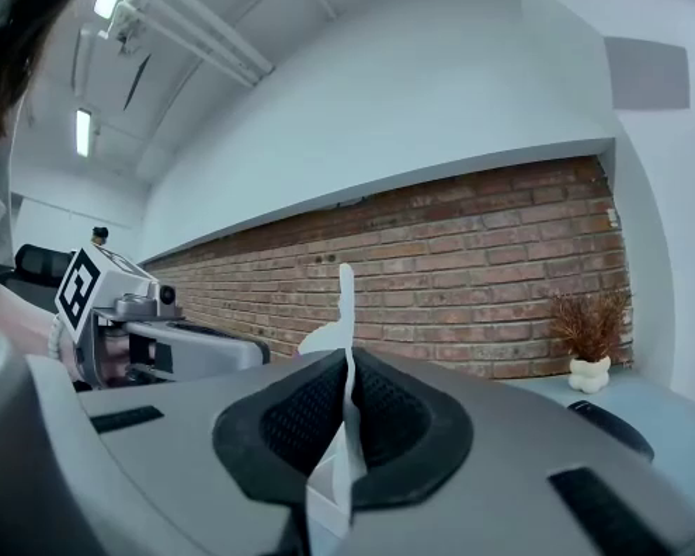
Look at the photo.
[request] How far does the camera sit from point (396,346)?
[reply] 733 millimetres.
[request] How far does the camera sit from point (511,222)?
[reply] 558 millimetres.
[request] How far does the camera sit from point (393,167)?
[reply] 637 millimetres.
[request] How far does the camera sit from point (261,141)?
[reply] 1087 millimetres.
[request] How far does the camera sit from point (263,320)?
[reply] 1101 millimetres.
[request] How far does the camera sit from point (396,256)?
[reply] 757 millimetres.
[request] I need the actual distance from point (261,141) to point (263,320), not the on-screen one.
[reply] Around 1069 millimetres.
